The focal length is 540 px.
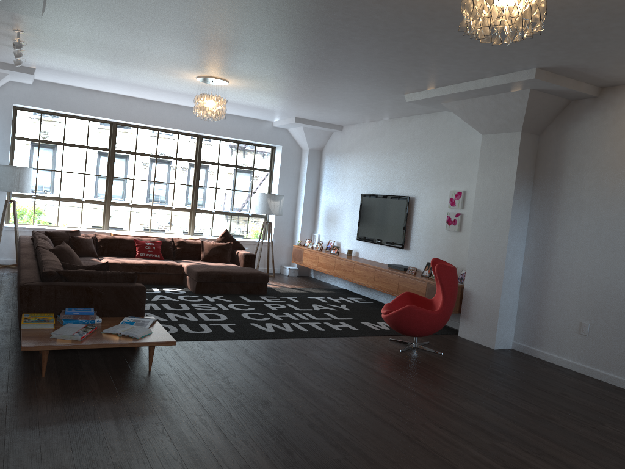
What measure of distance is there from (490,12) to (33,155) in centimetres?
843

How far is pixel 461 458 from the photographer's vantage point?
11.0 ft

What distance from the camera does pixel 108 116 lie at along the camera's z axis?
921 cm

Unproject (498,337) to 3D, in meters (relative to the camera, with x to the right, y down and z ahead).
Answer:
(2.18, 1.21, 6.34)

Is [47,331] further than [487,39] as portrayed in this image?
Yes

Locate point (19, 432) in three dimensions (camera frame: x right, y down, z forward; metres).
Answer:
(-1.68, 1.14, 3.11)

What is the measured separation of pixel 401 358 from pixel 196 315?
8.25ft

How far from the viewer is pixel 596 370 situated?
5.53 m

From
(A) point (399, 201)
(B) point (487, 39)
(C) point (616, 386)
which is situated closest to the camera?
(B) point (487, 39)

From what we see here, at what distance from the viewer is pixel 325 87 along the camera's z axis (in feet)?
23.1

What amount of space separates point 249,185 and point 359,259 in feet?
10.2

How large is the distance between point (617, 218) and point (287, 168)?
21.7 feet

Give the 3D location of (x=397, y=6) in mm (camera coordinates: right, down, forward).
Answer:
(625, -1685, 4002)

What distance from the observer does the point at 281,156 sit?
10810mm

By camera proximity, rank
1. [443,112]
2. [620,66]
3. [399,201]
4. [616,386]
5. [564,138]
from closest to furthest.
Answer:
1. [620,66]
2. [616,386]
3. [564,138]
4. [443,112]
5. [399,201]

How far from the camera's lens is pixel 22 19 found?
5356 mm

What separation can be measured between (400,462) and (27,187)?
7400 millimetres

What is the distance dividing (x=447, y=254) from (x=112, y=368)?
4.80 metres

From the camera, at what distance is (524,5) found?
2.78 m

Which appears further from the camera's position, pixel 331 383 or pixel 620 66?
pixel 620 66

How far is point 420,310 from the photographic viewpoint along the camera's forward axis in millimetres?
5659

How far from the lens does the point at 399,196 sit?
8.46 m
